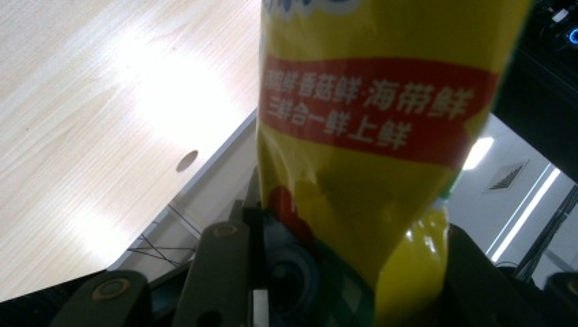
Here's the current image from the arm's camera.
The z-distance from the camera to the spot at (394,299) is 2.4 inches.
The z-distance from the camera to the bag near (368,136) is 2.2 inches.
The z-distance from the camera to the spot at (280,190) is 2.9 inches.
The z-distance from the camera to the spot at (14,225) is 11.7 inches.
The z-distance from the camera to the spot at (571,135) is 53.6 inches.
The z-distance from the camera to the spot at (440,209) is 2.4 inches.
